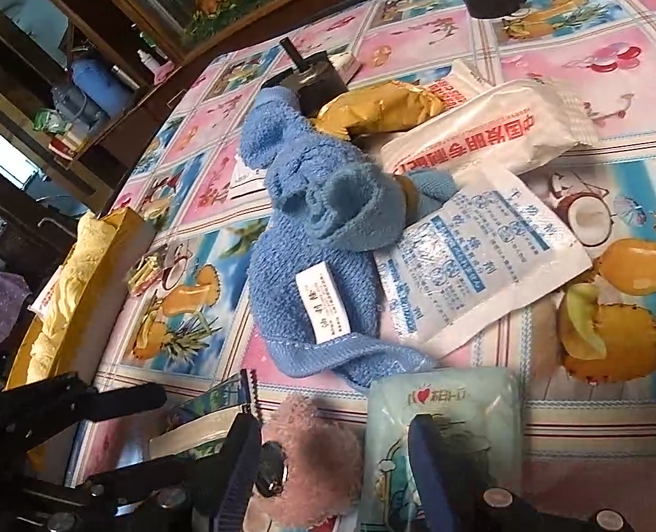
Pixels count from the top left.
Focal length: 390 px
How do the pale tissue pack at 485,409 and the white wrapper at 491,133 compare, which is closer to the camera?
It looks like the pale tissue pack is nearer.
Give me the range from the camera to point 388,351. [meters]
Estimated at 0.145 m.
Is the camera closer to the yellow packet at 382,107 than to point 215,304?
Yep
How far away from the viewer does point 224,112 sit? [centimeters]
Point 224,112 sits about 50.9 cm away.
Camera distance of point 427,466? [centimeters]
I'd say 8.6 cm.
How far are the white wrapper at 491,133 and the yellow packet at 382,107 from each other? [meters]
It's about 0.069 m.
